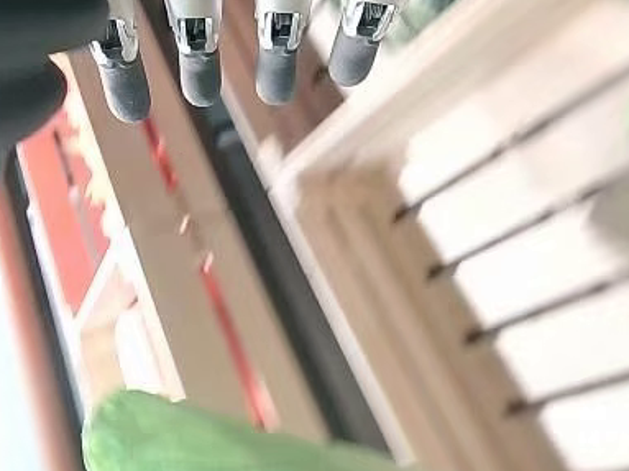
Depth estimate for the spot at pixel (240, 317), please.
0.511 metres
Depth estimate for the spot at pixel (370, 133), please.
0.504 metres
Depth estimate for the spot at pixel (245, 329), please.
0.507 metres
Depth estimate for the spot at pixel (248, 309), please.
0.520 metres
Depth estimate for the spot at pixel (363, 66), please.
0.177 metres
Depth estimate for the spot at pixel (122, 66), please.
0.145 metres
